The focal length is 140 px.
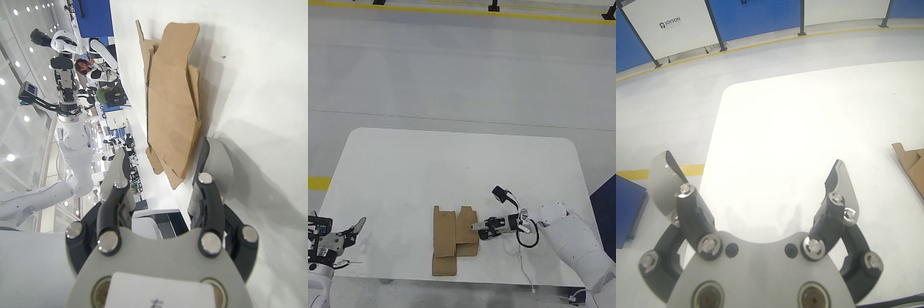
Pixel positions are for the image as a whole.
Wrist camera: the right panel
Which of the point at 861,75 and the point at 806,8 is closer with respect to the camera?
the point at 861,75

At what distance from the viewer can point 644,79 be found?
2617 mm

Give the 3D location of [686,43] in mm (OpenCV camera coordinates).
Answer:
(-1713, -2276, 2645)

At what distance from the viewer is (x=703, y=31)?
245.9 centimetres

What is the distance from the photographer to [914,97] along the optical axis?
0.374m

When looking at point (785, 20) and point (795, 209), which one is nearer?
point (795, 209)

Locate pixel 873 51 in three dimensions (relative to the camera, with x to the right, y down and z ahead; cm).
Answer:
(144.5, -141.5, 186.9)

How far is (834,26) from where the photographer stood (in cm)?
243.2

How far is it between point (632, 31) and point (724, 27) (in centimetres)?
185.4

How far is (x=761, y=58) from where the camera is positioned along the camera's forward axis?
7.329ft

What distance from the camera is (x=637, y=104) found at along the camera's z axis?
6.848ft

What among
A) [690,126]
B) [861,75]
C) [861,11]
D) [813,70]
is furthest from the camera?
[861,11]

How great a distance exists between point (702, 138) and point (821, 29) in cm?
289.3

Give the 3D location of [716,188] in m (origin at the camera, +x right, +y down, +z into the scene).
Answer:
(-0.114, 0.074, 0.294)

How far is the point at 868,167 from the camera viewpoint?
0.921 ft

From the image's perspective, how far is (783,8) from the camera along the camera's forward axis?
7.128 feet

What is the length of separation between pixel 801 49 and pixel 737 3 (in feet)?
4.323

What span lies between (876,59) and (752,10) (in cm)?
211.6

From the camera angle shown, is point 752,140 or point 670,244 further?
point 752,140

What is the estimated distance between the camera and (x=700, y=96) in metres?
1.901

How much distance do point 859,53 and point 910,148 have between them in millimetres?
2316

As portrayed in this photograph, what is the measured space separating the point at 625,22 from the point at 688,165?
11.046 ft

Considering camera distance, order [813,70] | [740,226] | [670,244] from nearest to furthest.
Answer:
[670,244]
[740,226]
[813,70]
